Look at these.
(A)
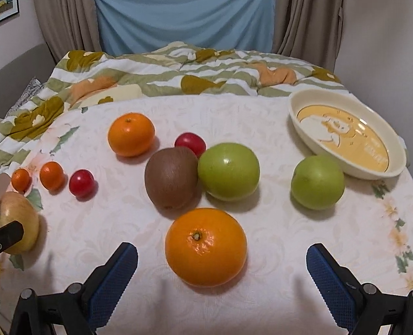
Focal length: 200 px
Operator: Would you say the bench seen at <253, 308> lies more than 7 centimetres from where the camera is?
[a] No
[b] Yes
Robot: [b]
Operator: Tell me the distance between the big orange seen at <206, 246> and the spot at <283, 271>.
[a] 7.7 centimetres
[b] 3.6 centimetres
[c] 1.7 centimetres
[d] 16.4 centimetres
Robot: [a]
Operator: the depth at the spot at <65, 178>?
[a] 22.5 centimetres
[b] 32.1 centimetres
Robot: [a]
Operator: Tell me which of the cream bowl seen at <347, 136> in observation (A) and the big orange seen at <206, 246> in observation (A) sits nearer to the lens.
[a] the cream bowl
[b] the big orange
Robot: [b]
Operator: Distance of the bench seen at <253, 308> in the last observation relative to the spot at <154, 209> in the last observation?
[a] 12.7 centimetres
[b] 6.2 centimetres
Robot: [a]
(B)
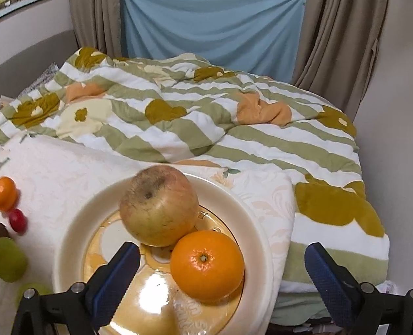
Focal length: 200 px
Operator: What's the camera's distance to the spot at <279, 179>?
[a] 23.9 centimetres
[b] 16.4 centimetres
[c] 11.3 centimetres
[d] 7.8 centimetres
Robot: [a]
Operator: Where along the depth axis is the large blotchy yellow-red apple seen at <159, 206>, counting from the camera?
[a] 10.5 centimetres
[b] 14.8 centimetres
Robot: [b]
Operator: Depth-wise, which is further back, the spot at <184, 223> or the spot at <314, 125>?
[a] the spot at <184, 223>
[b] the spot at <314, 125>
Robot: [b]
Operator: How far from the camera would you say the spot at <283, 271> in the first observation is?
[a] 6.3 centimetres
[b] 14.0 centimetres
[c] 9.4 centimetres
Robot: [b]
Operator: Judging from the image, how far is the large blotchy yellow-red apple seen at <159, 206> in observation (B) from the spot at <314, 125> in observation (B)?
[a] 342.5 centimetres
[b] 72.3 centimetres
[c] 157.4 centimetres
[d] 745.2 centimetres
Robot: [b]
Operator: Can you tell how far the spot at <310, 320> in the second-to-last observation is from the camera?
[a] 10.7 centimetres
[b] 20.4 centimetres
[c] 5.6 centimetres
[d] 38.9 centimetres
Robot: [a]
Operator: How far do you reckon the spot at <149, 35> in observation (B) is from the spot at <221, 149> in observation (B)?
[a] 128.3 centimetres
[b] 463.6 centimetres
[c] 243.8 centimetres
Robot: [a]
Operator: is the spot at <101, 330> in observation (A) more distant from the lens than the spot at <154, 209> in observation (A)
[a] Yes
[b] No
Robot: [b]
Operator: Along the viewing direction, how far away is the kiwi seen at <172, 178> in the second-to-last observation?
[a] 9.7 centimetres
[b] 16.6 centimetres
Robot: [b]
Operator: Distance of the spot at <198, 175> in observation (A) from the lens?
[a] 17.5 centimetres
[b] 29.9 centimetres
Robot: [a]
